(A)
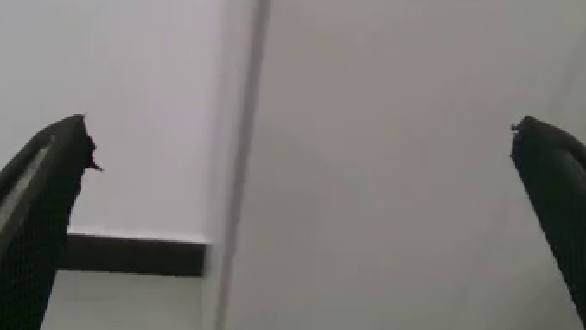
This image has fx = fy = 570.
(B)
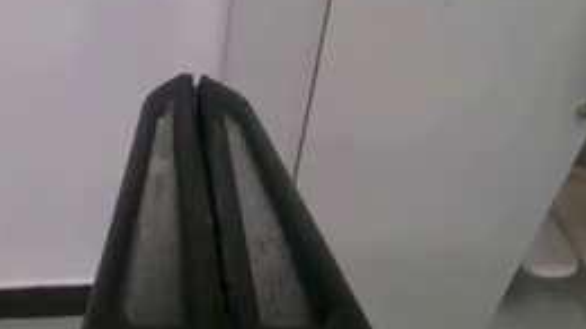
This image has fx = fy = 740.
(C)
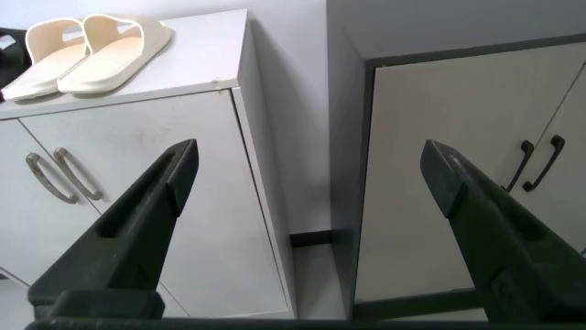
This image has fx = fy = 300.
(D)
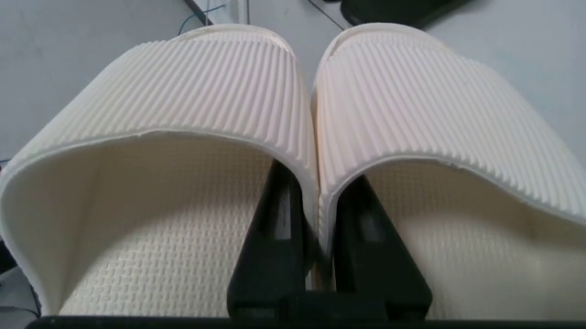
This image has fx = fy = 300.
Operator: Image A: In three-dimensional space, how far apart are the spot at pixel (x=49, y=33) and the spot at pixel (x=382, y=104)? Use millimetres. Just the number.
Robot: 444
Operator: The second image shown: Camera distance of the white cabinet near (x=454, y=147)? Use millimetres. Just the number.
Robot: 669
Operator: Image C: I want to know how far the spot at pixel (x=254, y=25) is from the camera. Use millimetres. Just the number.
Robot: 633
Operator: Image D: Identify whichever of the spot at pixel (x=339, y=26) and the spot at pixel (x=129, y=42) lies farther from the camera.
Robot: spot at pixel (x=129, y=42)
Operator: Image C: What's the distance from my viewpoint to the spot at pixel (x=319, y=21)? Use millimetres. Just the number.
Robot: 644
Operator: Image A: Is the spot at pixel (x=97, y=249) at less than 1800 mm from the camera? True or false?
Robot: True.
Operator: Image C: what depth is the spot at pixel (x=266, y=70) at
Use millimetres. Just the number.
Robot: 702
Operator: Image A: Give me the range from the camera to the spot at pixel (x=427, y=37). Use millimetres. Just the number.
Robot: 426
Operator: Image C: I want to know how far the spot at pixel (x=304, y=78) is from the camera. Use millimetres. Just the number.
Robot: 727
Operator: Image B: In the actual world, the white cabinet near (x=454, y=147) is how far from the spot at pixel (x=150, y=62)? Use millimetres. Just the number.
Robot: 381
